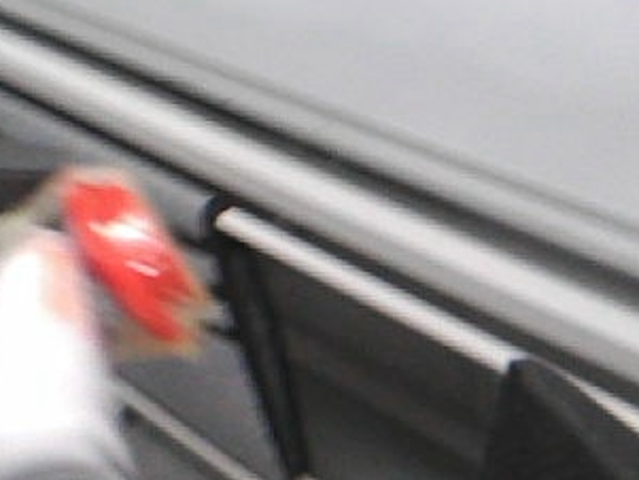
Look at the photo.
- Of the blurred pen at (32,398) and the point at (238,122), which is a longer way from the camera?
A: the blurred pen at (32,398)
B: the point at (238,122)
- B
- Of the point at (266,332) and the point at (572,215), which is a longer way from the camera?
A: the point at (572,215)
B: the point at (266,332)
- B
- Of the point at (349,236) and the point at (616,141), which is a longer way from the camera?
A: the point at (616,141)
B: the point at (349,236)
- B
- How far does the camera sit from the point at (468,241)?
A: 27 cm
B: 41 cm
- B
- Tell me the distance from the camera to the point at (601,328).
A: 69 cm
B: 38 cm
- B
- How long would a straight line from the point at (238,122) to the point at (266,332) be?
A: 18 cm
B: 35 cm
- A
